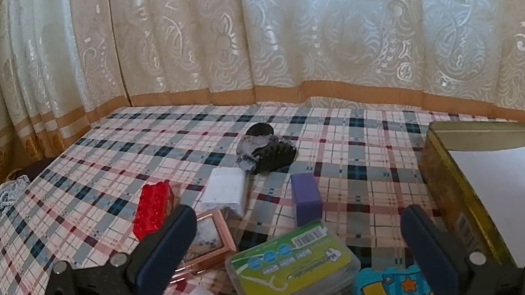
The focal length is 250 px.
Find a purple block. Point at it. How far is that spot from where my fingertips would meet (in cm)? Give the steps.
Where the fingertips would meet: at (297, 200), depth: about 13.1 cm
Purple block: at (305, 196), depth: about 17.6 cm
Ahead = object depth - fingertip depth = 17.6 - 13.1 = 4.5 cm
Right of the fingertips: about 0.6 cm
Down from the fingertips: about 0.9 cm
Total distance = sqrt(ahead^2 + right^2 + down^2) = sqrt(4.5^2 + 0.6^2 + 0.9^2) = 4.6 cm
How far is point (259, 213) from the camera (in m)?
0.21
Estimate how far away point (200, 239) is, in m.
0.16
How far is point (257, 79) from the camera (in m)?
0.39
